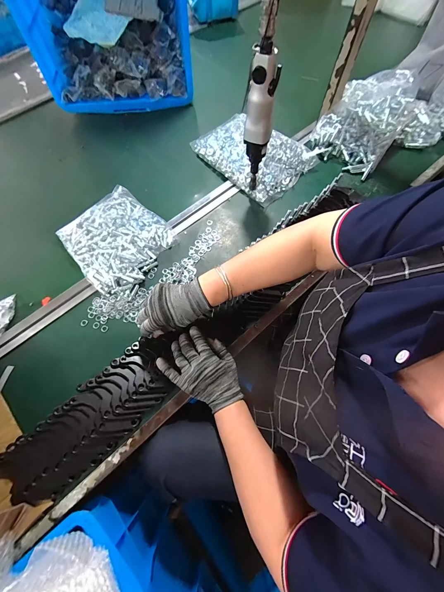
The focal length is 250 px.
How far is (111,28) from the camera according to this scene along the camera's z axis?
2.059 feet

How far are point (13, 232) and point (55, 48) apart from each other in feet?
1.631

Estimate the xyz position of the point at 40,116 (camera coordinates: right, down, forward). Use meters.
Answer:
(-0.536, -0.529, 0.746)

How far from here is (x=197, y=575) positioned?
52.1cm

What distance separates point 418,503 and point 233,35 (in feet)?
4.491

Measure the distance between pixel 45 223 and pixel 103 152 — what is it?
253 mm

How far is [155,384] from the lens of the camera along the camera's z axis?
0.439 meters

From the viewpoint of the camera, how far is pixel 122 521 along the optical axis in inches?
16.59

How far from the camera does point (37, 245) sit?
63.1 cm

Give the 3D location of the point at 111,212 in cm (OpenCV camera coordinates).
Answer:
(-25.2, -19.0, 57.5)

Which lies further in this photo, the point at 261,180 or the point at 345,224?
the point at 261,180

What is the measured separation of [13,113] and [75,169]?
0.285 m

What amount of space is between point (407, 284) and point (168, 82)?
820 millimetres

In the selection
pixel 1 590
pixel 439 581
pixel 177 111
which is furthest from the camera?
pixel 177 111

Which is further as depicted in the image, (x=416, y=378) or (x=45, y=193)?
(x=45, y=193)

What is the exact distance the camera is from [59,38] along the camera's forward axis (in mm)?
659

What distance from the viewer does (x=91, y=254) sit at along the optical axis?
531 millimetres

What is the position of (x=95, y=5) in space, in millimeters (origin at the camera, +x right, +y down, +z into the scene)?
(-320, -734, 639)

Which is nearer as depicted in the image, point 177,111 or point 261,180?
point 261,180

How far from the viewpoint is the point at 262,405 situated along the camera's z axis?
1.942 feet

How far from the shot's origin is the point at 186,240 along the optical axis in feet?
1.864

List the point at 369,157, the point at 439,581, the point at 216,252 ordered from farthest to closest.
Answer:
1. the point at 369,157
2. the point at 216,252
3. the point at 439,581

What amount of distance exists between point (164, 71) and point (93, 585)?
1.071 meters
